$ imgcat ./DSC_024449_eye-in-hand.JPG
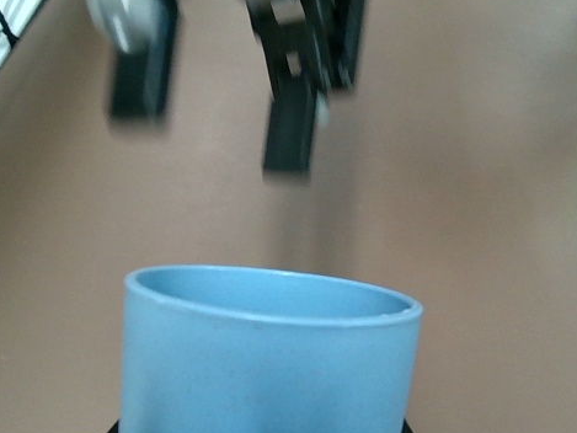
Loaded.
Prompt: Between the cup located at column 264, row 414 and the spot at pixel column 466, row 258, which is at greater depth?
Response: spot at pixel column 466, row 258

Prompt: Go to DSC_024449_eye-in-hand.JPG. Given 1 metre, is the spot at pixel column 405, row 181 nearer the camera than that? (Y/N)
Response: Y

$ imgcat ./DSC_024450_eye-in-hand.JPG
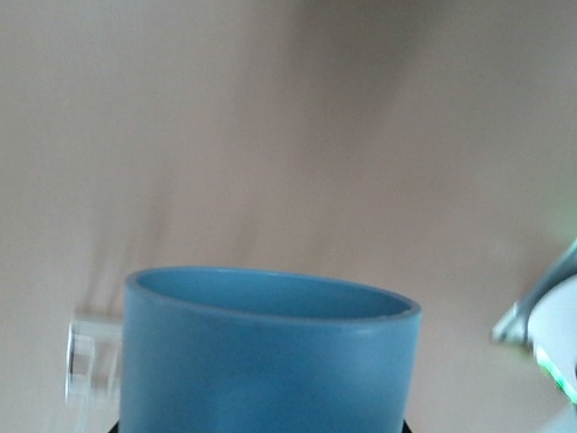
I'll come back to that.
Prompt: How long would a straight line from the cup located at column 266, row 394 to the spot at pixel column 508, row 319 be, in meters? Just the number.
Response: 0.577

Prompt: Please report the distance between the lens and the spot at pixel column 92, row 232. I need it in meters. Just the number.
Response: 0.440

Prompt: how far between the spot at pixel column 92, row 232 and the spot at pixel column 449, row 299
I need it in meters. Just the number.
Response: 0.394

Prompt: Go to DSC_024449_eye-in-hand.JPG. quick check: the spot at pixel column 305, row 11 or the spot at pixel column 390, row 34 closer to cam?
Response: spot at pixel column 305, row 11

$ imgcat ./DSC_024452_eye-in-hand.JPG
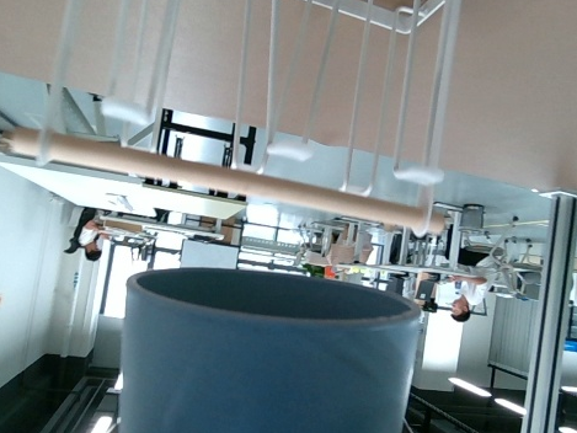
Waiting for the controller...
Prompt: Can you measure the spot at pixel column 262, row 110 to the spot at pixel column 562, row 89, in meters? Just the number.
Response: 0.342

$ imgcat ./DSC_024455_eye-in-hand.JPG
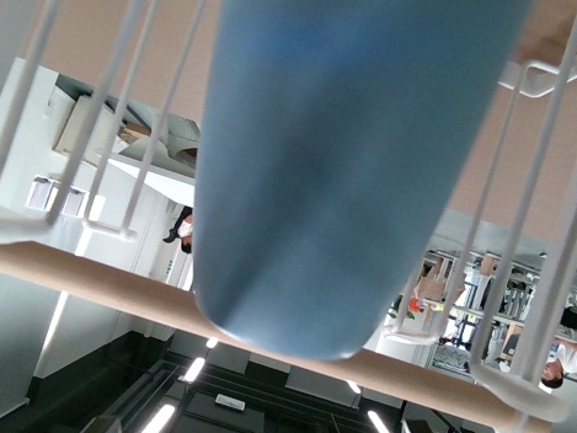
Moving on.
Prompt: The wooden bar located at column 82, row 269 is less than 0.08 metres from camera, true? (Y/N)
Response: N

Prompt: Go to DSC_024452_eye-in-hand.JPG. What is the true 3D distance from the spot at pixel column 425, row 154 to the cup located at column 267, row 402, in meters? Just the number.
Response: 0.193

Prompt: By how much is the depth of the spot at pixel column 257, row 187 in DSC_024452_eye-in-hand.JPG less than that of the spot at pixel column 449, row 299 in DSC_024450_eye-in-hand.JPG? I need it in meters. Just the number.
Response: 0.279

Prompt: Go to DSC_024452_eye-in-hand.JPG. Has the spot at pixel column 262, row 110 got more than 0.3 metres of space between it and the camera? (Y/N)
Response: Y

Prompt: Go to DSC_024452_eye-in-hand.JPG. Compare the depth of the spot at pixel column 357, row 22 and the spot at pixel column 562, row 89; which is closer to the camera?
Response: spot at pixel column 357, row 22

